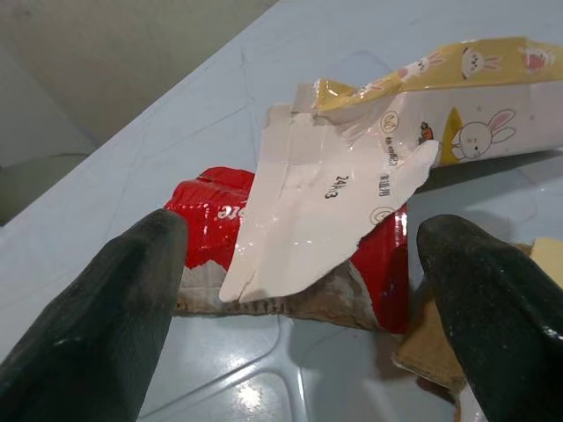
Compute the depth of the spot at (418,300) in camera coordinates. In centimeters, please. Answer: ~12 centimeters
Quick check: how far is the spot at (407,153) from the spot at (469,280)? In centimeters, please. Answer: ~7 centimeters
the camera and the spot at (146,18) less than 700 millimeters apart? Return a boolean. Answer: false
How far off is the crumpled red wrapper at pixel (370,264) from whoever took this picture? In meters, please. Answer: ~0.12 meters
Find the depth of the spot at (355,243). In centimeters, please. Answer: ~11 centimeters
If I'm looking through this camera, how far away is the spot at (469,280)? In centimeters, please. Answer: ~7 centimeters
